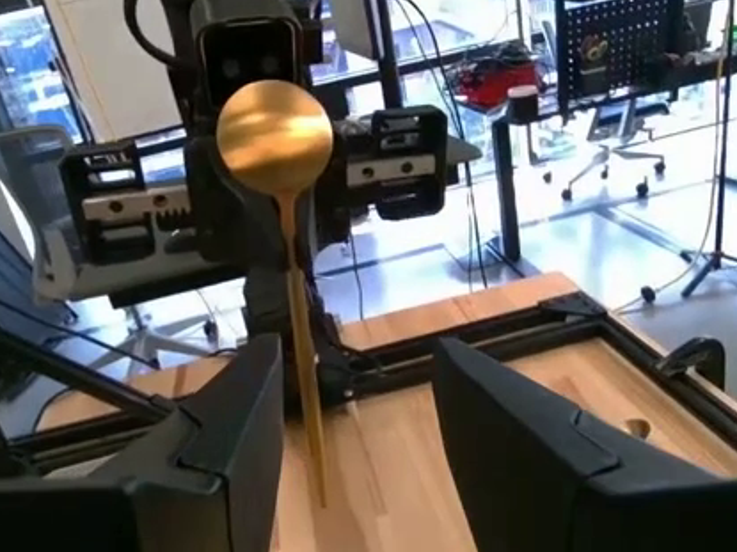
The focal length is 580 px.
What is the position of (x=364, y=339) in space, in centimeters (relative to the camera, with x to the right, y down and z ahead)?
(-0.7, 8.6, 78.2)

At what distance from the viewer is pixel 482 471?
8.6 cm

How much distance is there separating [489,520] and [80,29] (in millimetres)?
3294

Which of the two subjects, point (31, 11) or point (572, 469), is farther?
point (31, 11)

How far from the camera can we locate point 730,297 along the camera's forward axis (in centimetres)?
227.7

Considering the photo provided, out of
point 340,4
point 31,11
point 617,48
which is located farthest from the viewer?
point 31,11

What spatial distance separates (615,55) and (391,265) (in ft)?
4.566

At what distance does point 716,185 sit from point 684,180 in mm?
1122

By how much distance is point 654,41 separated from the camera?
2.153 meters

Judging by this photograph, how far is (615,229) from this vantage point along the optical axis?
9.804 feet

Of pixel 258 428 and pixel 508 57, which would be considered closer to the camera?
pixel 258 428

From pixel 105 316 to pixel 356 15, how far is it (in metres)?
2.218

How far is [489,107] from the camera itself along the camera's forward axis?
2.475 meters

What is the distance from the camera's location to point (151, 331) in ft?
8.364

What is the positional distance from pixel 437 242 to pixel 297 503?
268.9cm

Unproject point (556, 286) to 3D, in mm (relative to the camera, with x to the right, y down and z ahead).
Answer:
(258, 14, 821)

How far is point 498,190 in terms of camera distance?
8.968 ft

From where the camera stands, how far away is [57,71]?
3049 millimetres

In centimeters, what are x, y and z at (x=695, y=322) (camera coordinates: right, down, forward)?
(117.1, 16.5, 217.7)

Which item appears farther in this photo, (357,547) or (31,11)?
(31,11)

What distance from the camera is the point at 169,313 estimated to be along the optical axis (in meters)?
2.736

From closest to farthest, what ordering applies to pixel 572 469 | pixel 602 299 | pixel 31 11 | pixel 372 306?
pixel 572 469 → pixel 602 299 → pixel 372 306 → pixel 31 11

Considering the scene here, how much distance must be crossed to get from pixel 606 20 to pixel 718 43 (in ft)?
2.291
